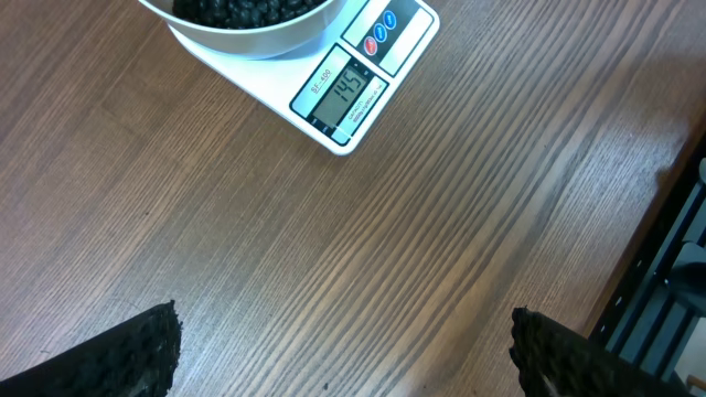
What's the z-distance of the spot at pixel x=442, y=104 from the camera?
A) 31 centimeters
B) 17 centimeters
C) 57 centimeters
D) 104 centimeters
A
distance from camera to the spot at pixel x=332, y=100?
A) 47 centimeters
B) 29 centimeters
B
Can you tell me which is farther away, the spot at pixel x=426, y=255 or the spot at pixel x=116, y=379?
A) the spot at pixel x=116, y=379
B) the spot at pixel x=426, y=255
B
